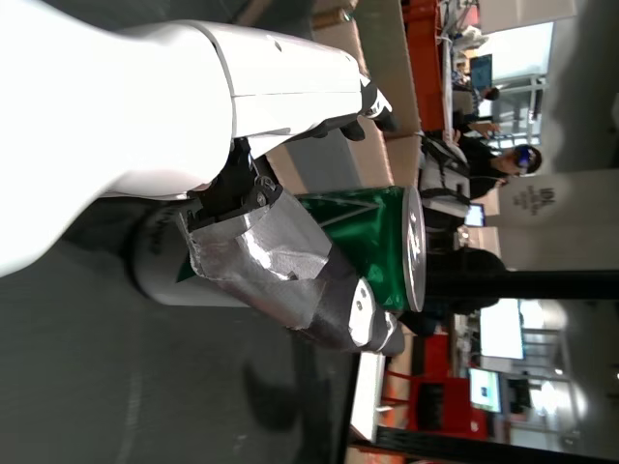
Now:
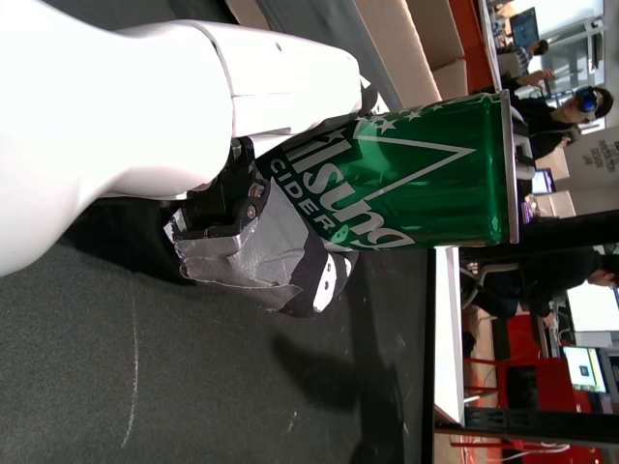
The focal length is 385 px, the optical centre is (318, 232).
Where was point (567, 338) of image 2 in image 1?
[475, 361]
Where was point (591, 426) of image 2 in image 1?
[474, 451]
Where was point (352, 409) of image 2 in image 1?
[285, 432]
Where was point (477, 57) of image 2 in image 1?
[434, 103]
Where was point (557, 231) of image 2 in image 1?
[474, 282]
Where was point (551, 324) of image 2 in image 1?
[463, 346]
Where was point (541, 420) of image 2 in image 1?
[436, 443]
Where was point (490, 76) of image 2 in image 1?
[443, 122]
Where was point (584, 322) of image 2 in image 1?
[491, 348]
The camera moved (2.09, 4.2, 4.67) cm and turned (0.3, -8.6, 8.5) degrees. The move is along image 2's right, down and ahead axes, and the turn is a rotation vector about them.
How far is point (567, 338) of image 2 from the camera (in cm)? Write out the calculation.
Match in image 1: (475, 361)
Lens distortion: small
Without the rotation = (475, 361) rotated by (-0.3, 8.6, -8.5) degrees = (567, 343)
Parallax in y = 343 - 338 = 5 px, too small to triangulate
Depth by eye ~ 280.1 cm
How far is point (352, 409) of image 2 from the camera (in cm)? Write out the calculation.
Match in image 1: (285, 432)
Lens distortion: small
Without the rotation = (285, 432) rotated by (-0.3, 8.6, -8.5) degrees = (373, 434)
Parallax in y = 434 - 409 = 25 px
Pixels from centre = 434 - 232 = 202 px
Depth = (focal length * move down - pixels from centre * move ahead) / parallax = (385 * 4.2 - 202 * 4.67) / 25 = (1617 - 943.34) / 25 = 673.66 / 25 = 26.9 cm
